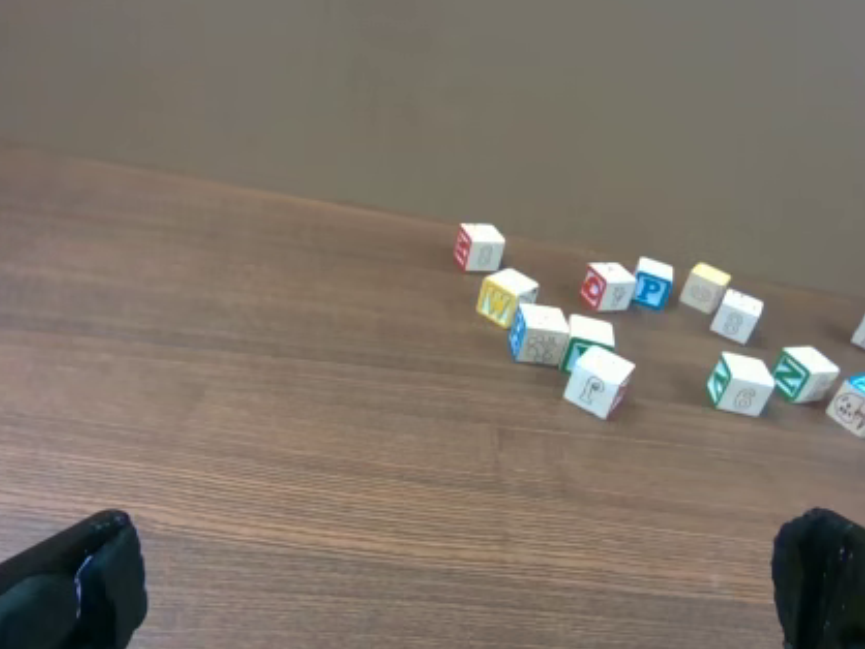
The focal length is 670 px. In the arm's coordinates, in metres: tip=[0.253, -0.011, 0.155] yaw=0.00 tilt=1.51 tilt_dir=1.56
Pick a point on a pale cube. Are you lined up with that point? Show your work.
Pale cube: pixel (541, 329)
Going straight down, the gripper lands: below the image
Offset right in the image ≈ 0.079 m
Offset up in the image ≈ 0.309 m
Image right, in the arm's axes = (cos(yaw), sin(yaw)) = (cos(0.00), sin(0.00)) = (1.000, 0.000)
Image up, in the arm's axes = (-sin(yaw), cos(yaw)) = (0.000, 1.000)
Move = offset right · image right + offset up · image up = 0.079 · (1.000, 0.000) + 0.309 · (0.000, 1.000) = (0.079, 0.309) m
Target = tip + move = (0.253, -0.011) + (0.079, 0.309) = (0.332, 0.298) m
Length of the move = √(0.079² + 0.309²) = 0.319 m
Lined up (within 0.02 m)? 0.319 ≥ 0.02, so no
